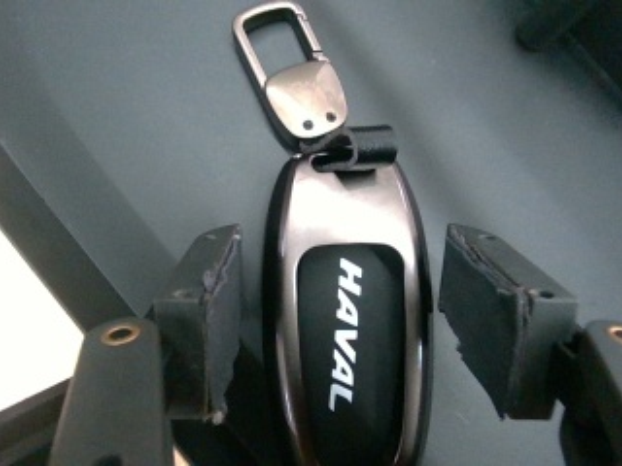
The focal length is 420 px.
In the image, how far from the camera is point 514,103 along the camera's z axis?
0.409 ft

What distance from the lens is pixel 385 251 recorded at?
87 millimetres

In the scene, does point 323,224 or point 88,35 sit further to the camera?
point 88,35

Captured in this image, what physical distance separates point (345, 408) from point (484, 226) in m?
0.07

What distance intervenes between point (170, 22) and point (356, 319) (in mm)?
99

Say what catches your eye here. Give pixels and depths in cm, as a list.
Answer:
- key fob (346, 336): 8.5 cm

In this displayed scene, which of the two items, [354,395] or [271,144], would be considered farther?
[271,144]

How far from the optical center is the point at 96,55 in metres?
0.12

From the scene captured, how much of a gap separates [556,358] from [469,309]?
0.060 ft

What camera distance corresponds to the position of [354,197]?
90 mm

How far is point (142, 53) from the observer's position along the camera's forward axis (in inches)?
4.68

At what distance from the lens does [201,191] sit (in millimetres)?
116

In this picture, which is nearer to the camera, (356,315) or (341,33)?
(356,315)

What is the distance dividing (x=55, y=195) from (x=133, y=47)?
0.05m

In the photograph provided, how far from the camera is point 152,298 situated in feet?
0.37

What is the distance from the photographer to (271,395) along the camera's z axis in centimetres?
8.6

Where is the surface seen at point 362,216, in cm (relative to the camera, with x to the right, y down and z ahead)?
(1.1, -0.3, 8.9)

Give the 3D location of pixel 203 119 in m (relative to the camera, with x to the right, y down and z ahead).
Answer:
(-0.030, -0.032, 0.118)
